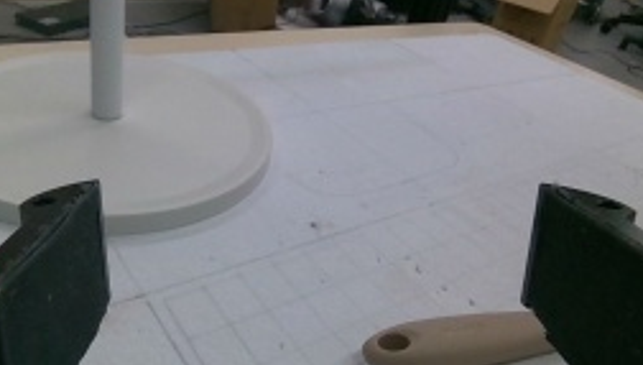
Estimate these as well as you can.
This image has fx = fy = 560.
At what distance from the camera does the point at [210, 363] appear (metres)?
=> roughly 0.216 metres
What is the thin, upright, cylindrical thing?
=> A pale pole
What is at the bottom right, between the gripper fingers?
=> It is a light wooden handle with a hole near its end.
Is the separation between the point at [281, 302] and the camera under 0.16 metres? (Y/N)
=> N
the depth at the point at [565, 256] (metres)?
=> roughly 0.092 metres
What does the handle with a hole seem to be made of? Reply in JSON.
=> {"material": "wood"}
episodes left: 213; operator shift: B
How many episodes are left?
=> There are 213 episodes left.
Estimate the camera's range to the spatula handle at [455, 340]. Give it in metres.
=> roughly 0.236 metres
